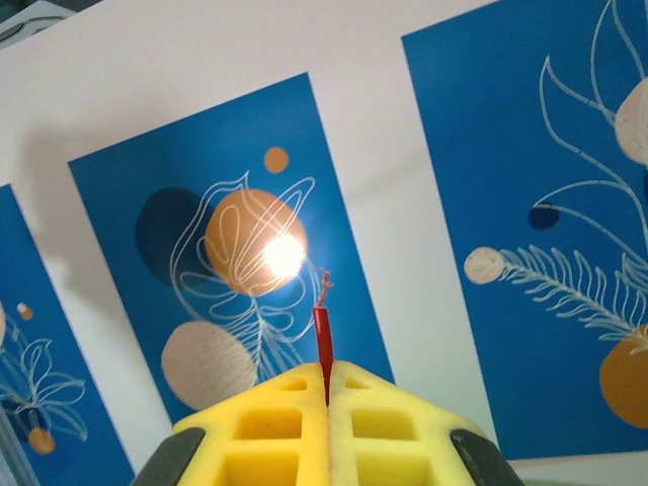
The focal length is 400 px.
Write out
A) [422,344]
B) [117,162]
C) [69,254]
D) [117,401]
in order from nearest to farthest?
1. [422,344]
2. [117,162]
3. [69,254]
4. [117,401]

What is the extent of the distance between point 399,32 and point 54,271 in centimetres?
67.1

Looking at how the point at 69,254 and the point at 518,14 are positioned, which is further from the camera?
the point at 69,254

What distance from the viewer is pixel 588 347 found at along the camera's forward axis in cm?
52.3

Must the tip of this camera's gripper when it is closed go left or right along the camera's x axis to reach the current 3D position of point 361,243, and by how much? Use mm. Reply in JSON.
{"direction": "right", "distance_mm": 54}

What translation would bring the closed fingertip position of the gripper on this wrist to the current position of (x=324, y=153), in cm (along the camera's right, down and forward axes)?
(0.2, -15.5, 44.5)

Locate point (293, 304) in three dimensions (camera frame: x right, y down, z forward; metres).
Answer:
(-0.044, 0.092, 0.602)

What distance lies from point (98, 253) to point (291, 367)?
1.213 ft

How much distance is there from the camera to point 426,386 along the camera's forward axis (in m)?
0.59

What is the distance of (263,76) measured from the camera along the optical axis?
1.746ft

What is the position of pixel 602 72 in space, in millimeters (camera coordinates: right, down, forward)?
(319, -194, 447)

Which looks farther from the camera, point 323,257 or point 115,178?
point 115,178

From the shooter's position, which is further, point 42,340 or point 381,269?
point 42,340

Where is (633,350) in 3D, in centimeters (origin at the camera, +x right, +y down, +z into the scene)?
(40.4, 14.0, 51.2)

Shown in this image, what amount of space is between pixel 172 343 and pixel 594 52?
28.17 inches

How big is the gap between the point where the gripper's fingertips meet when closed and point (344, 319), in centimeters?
50.3

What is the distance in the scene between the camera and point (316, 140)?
537mm

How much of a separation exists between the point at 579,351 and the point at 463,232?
22.5cm

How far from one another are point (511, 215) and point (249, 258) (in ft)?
1.21

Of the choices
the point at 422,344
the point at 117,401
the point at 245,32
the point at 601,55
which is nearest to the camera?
the point at 601,55

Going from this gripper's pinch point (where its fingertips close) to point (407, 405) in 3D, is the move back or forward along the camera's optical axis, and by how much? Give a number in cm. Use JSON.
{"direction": "back", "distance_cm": 2.2}

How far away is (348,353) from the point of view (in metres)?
0.60

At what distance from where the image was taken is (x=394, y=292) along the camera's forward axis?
1.847ft

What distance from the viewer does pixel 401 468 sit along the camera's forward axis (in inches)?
2.36

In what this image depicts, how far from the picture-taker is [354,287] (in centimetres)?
57.4

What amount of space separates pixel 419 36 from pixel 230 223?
356 millimetres

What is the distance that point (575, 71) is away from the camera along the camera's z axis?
453 mm
